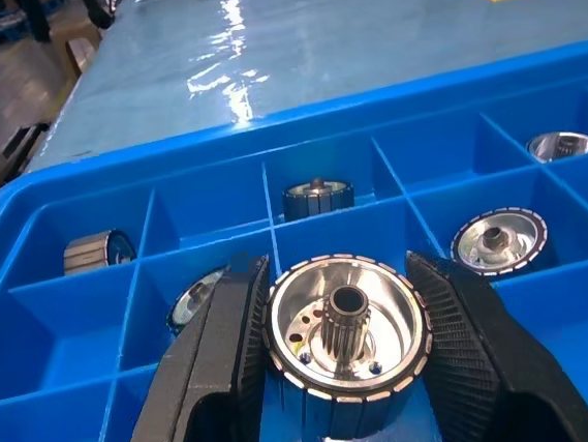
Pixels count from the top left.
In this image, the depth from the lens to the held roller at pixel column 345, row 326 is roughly 7.7 cm.
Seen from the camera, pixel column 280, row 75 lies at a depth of 39.6 cm.
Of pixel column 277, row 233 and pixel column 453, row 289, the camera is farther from pixel column 277, row 233.
